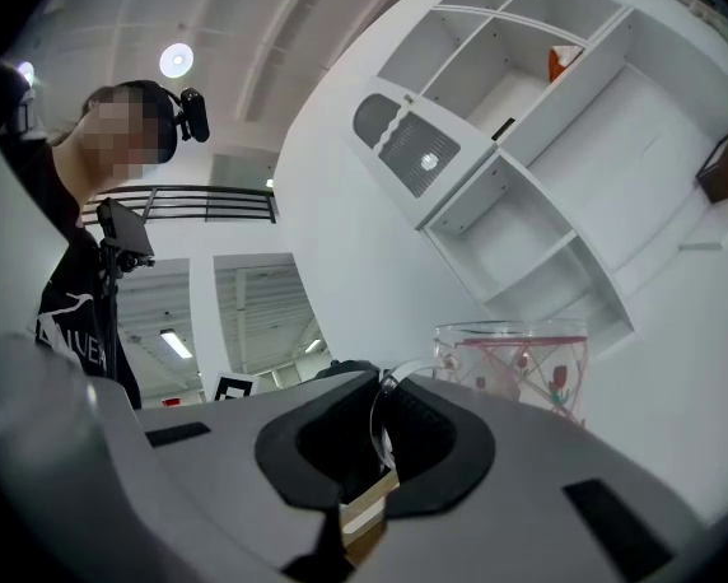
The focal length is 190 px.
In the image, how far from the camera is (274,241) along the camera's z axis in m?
2.01

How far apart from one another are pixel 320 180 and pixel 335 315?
42.72 inches

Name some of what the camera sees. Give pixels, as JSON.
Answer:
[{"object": "cup", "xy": [519, 368]}]

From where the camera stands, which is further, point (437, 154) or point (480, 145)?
point (437, 154)

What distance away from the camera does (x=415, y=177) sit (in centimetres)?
48.3

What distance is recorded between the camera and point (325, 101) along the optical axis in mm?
1232

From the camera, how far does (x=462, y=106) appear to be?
458mm

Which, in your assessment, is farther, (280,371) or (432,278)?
(280,371)

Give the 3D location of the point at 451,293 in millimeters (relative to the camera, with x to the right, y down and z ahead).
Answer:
(351, 11, 729)

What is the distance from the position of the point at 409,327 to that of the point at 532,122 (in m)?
0.90

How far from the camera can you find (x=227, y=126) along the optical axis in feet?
8.43

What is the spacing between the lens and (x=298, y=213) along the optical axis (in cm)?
179.1

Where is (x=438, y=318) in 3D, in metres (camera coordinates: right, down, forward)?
(0.319, 0.122, 0.791)

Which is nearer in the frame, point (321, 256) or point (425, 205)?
point (425, 205)

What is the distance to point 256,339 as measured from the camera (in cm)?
400.2

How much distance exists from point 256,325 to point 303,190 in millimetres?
2798

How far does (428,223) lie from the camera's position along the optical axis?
49.1cm

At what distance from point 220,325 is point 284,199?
157.1cm
